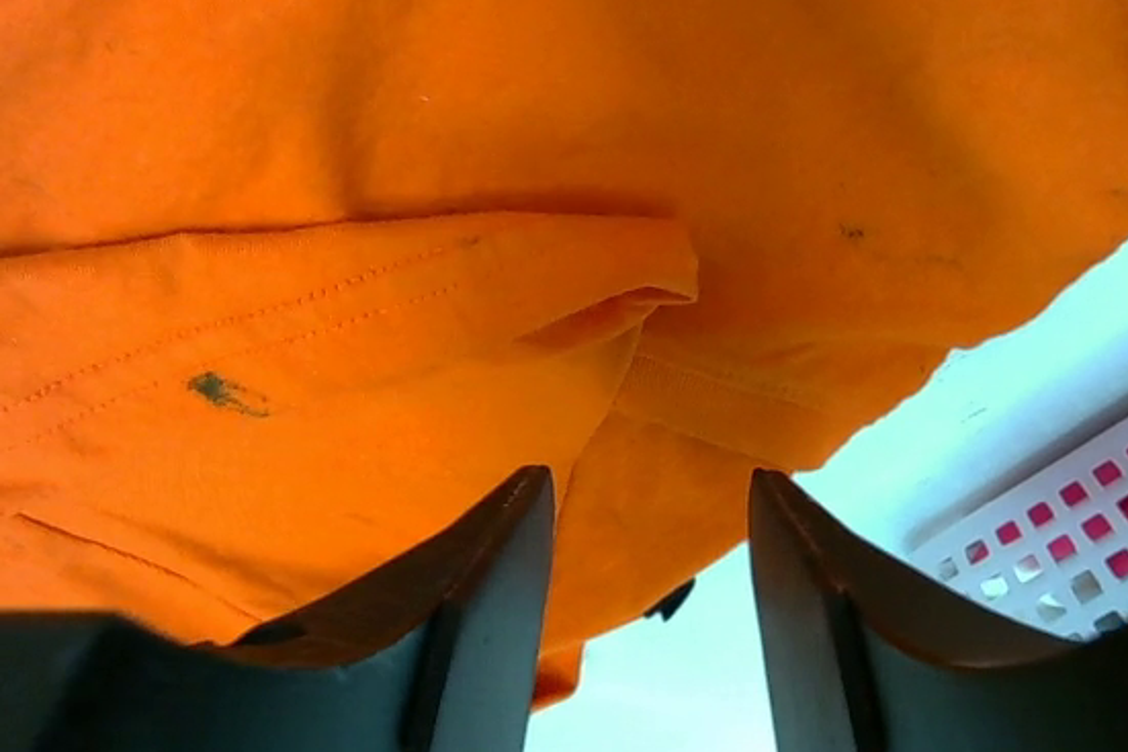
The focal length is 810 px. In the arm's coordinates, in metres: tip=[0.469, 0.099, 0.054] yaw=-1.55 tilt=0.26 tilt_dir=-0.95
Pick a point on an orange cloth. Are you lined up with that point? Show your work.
Orange cloth: pixel (412, 191)
Where the gripper would land: (618, 373)
Offset right in the picture ≈ -0.034 m
Offset up in the picture ≈ 0.043 m
Picture right, in the arm's axes = (cos(yaw), sin(yaw)) = (cos(-1.55), sin(-1.55)) = (0.021, -1.000)
Picture up, in the arm's axes = (-sin(yaw), cos(yaw)) = (1.000, 0.021)
Move = offset right × picture right + offset up × picture up = -0.034 × (0.021, -1.000) + 0.043 × (1.000, 0.021) = (0.042, 0.035) m
Target = tip + move = (0.469, 0.099) + (0.042, 0.035) = (0.511, 0.134) m
Distance to move = √(0.042² + 0.035²) = 0.055 m
Lined up (within 0.02 m)? 0.055 ≥ 0.02, so no
